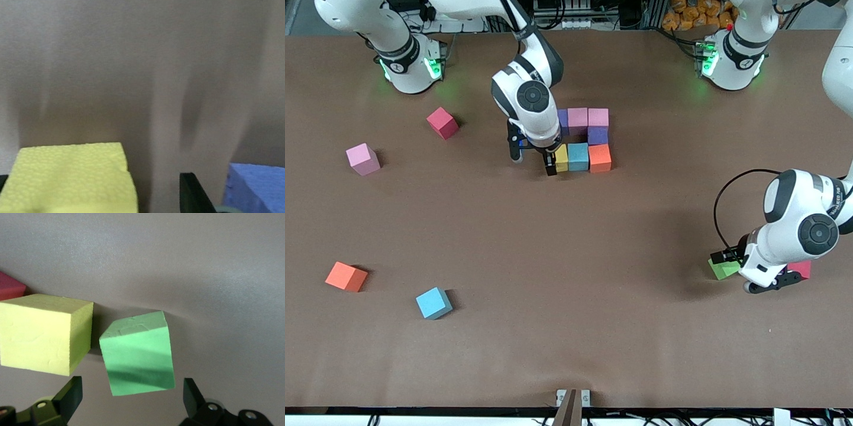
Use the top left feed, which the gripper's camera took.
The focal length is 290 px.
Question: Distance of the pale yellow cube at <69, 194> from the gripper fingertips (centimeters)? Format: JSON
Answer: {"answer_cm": 4.6}

